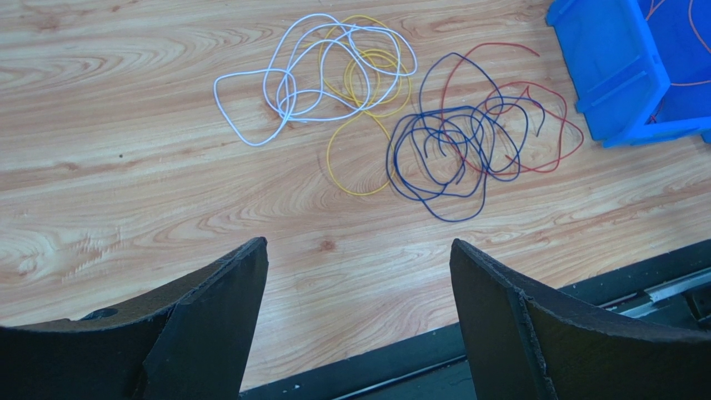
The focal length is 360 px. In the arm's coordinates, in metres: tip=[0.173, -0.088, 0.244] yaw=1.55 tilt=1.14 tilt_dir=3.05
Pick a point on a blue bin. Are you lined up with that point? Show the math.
Blue bin: at (630, 54)
Going straight down, the gripper lands at: (325, 279)
Error right in the picture ≈ 0.327 m
Error up in the picture ≈ 0.247 m
Picture right, in the arm's axes = (cos(yaw), sin(yaw)) = (cos(1.55), sin(1.55)) = (0.021, 1.000)
Picture up, in the arm's axes = (-sin(yaw), cos(yaw)) = (-1.000, 0.021)
Move = error right × picture right + error up × picture up = 0.327 × (0.021, 1.000) + 0.247 × (-1.000, 0.021) = (-0.240, 0.332) m
Target = tip + move = (0.173, -0.088) + (-0.240, 0.332) = (-0.067, 0.244) m
Length of the move = √((-0.240)² + 0.332²) = 0.410 m
Lined up (within 0.02 m)? 0.410 ≥ 0.02, so no
